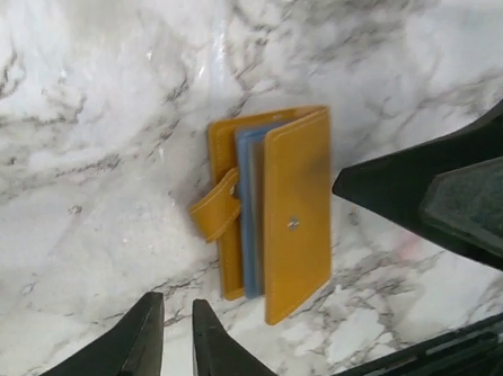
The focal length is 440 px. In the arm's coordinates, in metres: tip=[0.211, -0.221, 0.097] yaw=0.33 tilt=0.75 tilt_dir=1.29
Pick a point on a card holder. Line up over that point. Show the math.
Card holder: at (297, 214)
Going straight down, the gripper lands at: (100, 249)
Gap right in the image ≈ 0.099 m
Gap up in the image ≈ 0.014 m
Image right, in the arm's axes = (cos(yaw), sin(yaw)) = (cos(0.33), sin(0.33)) = (0.946, 0.324)
Image up, in the arm's axes = (-sin(yaw), cos(yaw)) = (-0.324, 0.946)
Move = gap right × image right + gap up × image up = 0.099 × (0.946, 0.324) + 0.014 × (-0.324, 0.946) = (0.089, 0.045) m
Target = tip + move = (0.211, -0.221) + (0.089, 0.045) = (0.300, -0.176) m
Distance to move = √(0.089² + 0.045²) = 0.100 m
Lined up to begin with (within 0.02 m)? 0.100 ≥ 0.02, so no
